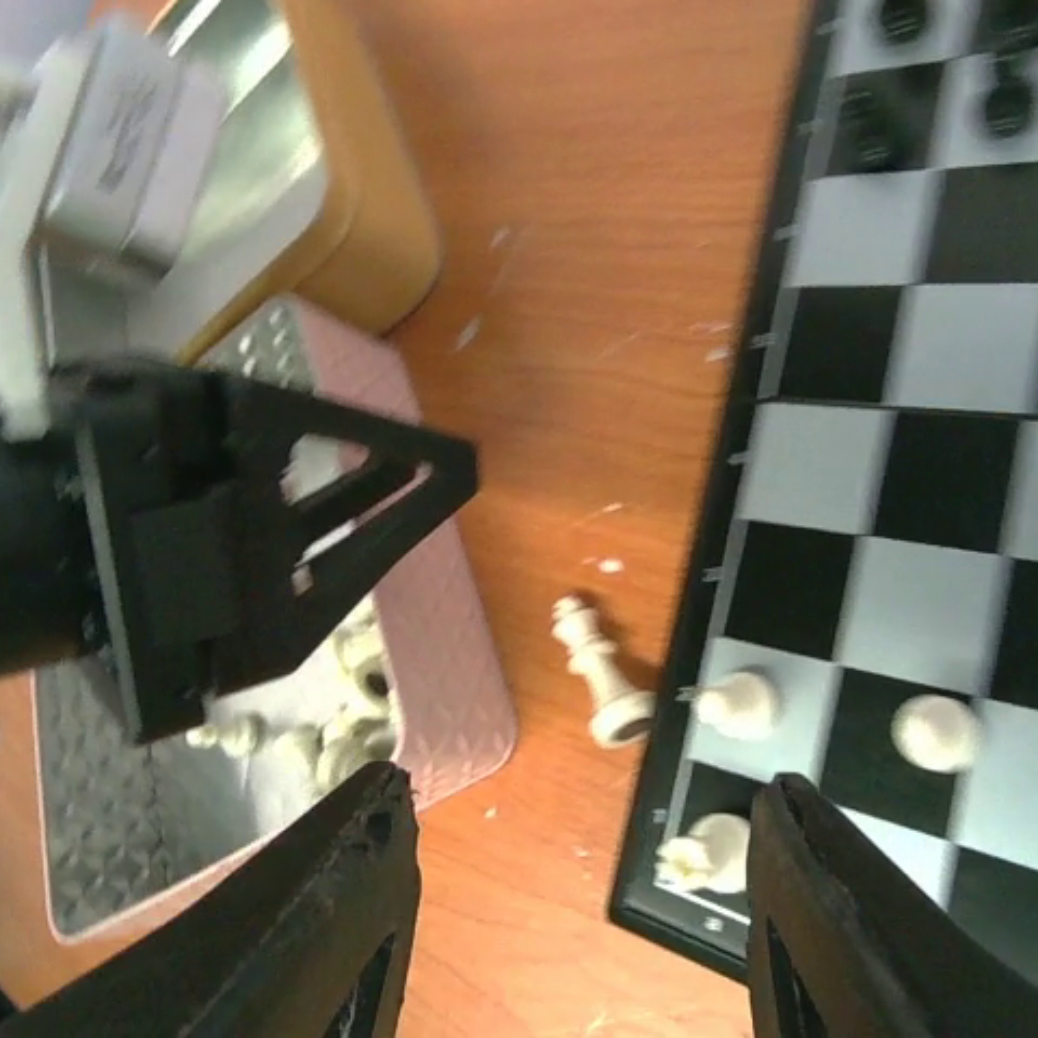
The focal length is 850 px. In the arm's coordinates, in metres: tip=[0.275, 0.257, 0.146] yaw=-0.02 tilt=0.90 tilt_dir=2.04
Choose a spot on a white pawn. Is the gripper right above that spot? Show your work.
White pawn: at (626, 708)
Going straight down, the gripper lands at: (861, 779)
Gap right in the picture: about -0.061 m
Gap up in the picture: about 0.019 m
Picture right, in the arm's axes = (cos(yaw), sin(yaw)) = (cos(-0.02), sin(-0.02)) = (1.000, -0.020)
Picture up, in the arm's axes = (-sin(yaw), cos(yaw)) = (0.020, 1.000)
Move = gap right * picture right + gap up * picture up = -0.061 * (1.000, -0.020) + 0.019 * (0.020, 1.000) = (-0.061, 0.020) m
Target = tip + move = (0.275, 0.257) + (-0.061, 0.020) = (0.214, 0.277) m
Length of the move = sqrt((-0.061)^2 + 0.020^2) = 0.064 m
Lined up (within 0.02 m)? 0.064 >= 0.02, so no
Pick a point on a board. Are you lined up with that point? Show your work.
Board: at (991, 487)
Going straight down, the gripper lands at: (861, 779)
Gap right in the picture: about 0.036 m
Gap up in the picture: about 0.063 m
Picture right, in the arm's axes = (cos(yaw), sin(yaw)) = (cos(-0.02), sin(-0.02)) = (1.000, -0.020)
Picture up, in the arm's axes = (-sin(yaw), cos(yaw)) = (0.020, 1.000)
Move = gap right * picture right + gap up * picture up = 0.036 * (1.000, -0.020) + 0.063 * (0.020, 1.000) = (0.037, 0.062) m
Target = tip + move = (0.275, 0.257) + (0.037, 0.062) = (0.312, 0.319) m
Length of the move = sqrt(0.037^2 + 0.062^2) = 0.072 m
Lined up (within 0.02 m)? 0.072 >= 0.02, so no
